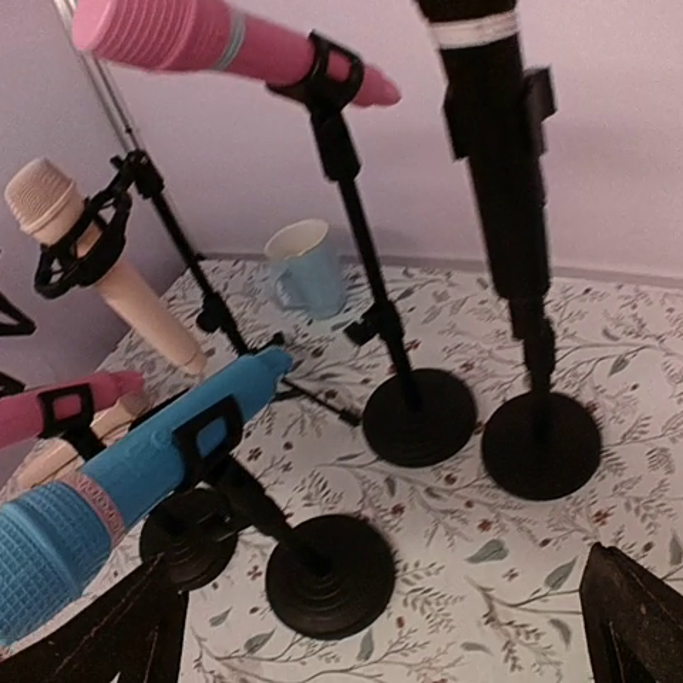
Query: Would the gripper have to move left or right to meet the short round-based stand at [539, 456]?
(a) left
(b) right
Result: b
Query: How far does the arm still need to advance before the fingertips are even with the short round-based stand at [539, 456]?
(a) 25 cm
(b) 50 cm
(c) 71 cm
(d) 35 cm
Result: a
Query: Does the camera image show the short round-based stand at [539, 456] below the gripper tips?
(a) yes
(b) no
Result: b
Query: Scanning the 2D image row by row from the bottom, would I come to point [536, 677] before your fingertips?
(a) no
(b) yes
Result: b
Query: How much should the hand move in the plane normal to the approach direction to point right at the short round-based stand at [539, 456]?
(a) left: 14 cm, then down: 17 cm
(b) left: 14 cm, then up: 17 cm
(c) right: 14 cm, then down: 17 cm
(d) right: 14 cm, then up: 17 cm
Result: c
